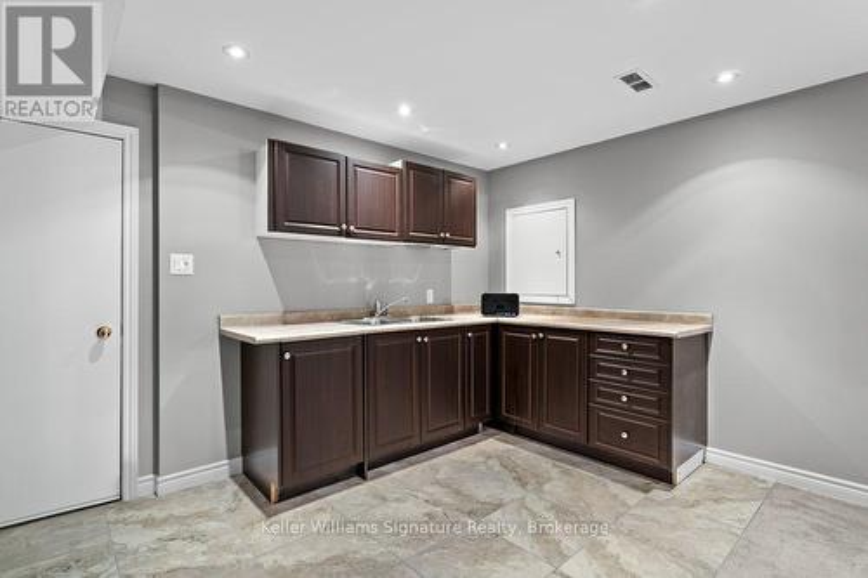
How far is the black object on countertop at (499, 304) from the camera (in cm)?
387.5
